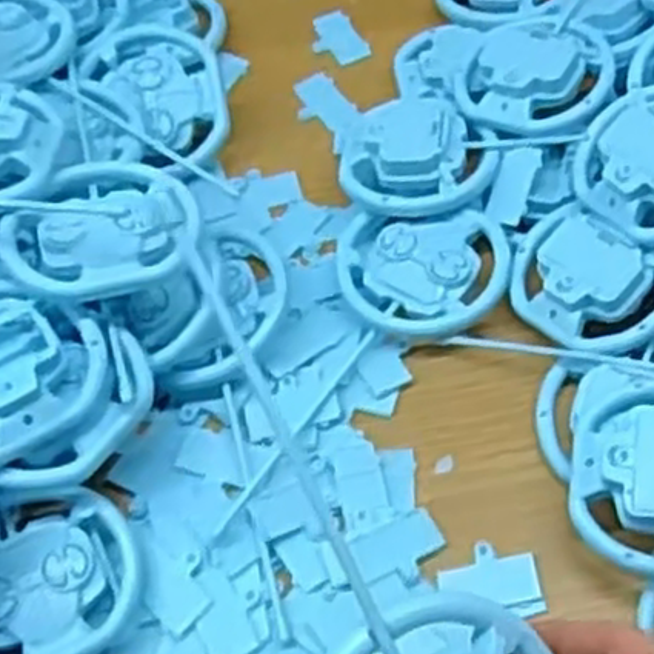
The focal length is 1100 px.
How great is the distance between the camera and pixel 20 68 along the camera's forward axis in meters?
0.739

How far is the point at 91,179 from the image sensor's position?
664 mm

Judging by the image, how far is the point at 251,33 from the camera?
844 mm

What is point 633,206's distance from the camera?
62.6cm

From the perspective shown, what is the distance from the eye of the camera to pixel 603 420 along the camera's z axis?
1.937 ft

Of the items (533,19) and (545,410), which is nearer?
(545,410)

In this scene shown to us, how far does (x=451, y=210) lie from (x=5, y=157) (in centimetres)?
26.2

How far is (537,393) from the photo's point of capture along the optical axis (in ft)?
2.080

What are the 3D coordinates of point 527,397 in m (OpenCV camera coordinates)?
(0.117, 0.041, 0.635)

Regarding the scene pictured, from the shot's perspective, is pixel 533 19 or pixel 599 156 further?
pixel 533 19

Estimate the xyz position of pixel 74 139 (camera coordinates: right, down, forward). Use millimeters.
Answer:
(-152, -116, 702)

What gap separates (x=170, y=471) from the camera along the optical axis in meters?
0.641

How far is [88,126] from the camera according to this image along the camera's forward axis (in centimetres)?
71.5

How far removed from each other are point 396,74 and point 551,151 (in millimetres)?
145

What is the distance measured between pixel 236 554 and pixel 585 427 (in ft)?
0.655

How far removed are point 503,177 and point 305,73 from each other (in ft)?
0.638

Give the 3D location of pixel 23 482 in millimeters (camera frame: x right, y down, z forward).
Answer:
(-152, 79, 597)

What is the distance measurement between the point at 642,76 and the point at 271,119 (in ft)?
0.867

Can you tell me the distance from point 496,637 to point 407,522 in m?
0.234

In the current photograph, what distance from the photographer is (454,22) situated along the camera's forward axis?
0.806 meters
